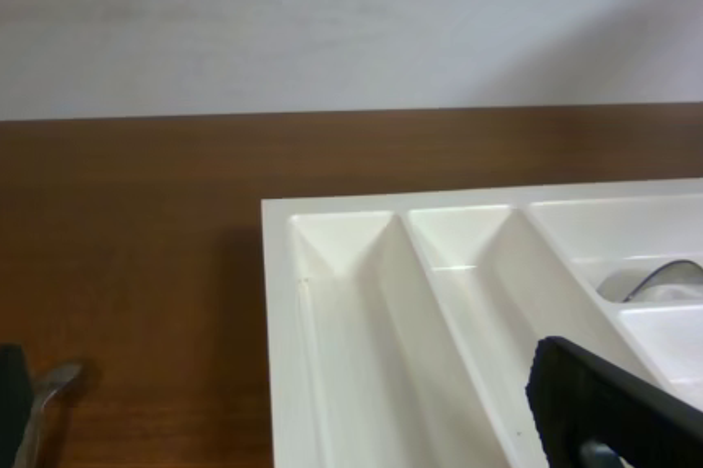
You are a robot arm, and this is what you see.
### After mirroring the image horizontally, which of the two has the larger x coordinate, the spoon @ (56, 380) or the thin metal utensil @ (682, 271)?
the spoon

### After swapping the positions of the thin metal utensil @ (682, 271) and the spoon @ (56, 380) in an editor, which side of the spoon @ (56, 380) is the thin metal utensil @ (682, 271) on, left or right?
left

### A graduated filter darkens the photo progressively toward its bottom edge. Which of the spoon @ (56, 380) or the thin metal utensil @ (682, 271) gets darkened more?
the spoon

